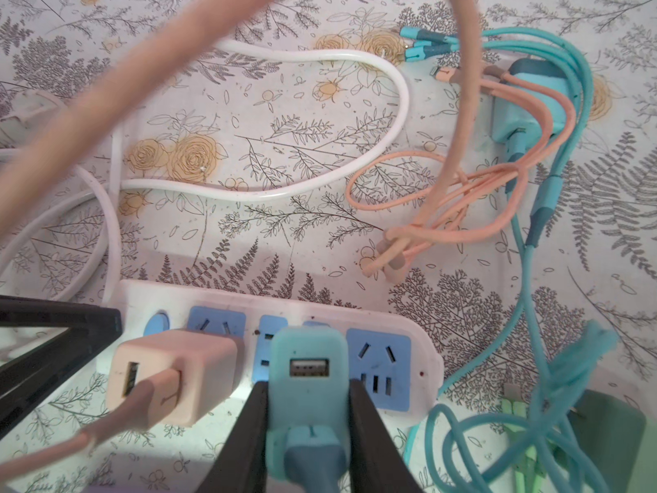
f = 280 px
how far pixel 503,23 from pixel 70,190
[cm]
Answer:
37.0 cm
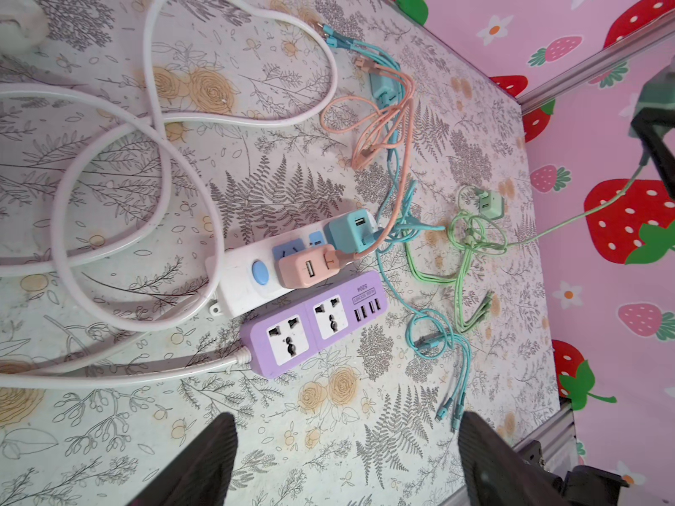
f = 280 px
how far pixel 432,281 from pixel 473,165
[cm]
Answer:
26.5 cm
